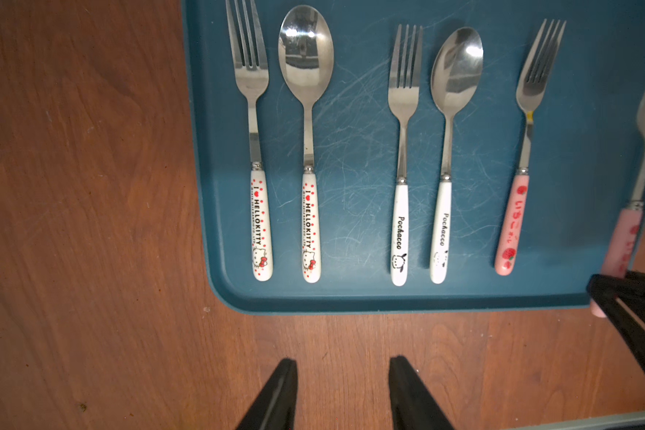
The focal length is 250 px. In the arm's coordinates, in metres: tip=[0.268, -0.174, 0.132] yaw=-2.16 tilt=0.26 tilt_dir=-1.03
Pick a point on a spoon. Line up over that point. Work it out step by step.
Spoon: at (456, 72)
Where the gripper would land: (332, 252)
Gap right in the picture ≈ 0.091 m
Gap up in the picture ≈ 0.127 m
Picture right, in the arm's axes = (cos(yaw), sin(yaw)) = (cos(-2.16), sin(-2.16)) = (-0.556, -0.831)
Picture up, in the arm's axes = (-sin(yaw), cos(yaw)) = (0.831, -0.556)
Move = gap right × picture right + gap up × picture up = 0.091 × (-0.556, -0.831) + 0.127 × (0.831, -0.556) = (0.055, -0.146) m
New position = tip + move = (0.268, -0.174) + (0.055, -0.146) = (0.323, -0.320) m
Distance to move = √(0.055² + (-0.146)²) = 0.156 m
Lined up to begin with (within 0.02 m)? 0.156 ≥ 0.02, so no
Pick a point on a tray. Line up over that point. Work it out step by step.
Tray: at (622, 37)
Where the gripper would land: (332, 252)
Gap right in the picture ≈ 0.226 m
Gap up in the picture ≈ 0.156 m
Picture right, in the arm's axes = (cos(yaw), sin(yaw)) = (cos(-2.16), sin(-2.16)) = (-0.556, -0.831)
Picture up, in the arm's axes = (-sin(yaw), cos(yaw)) = (0.831, -0.556)
Move = gap right × picture right + gap up × picture up = 0.226 × (-0.556, -0.831) + 0.156 × (0.831, -0.556) = (0.004, -0.275) m
New position = tip + move = (0.268, -0.174) + (0.004, -0.275) = (0.272, -0.449) m
Distance to move = √(0.004² + (-0.275)²) = 0.275 m
Lined up to begin with (within 0.02 m)? 0.275 ≥ 0.02, so no
